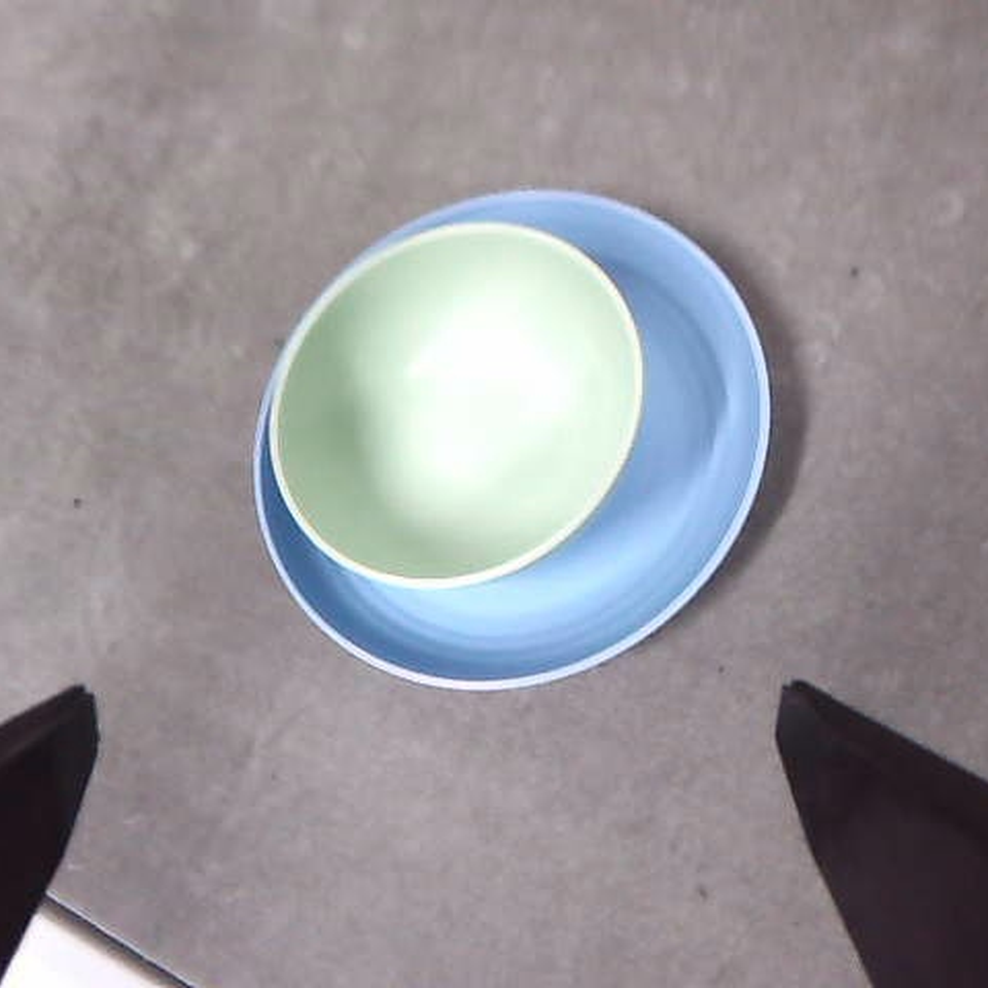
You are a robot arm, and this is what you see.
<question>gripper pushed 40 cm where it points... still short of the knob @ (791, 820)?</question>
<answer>Knob not visible.</answer>
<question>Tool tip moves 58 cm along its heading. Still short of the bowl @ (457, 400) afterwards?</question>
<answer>No.</answer>
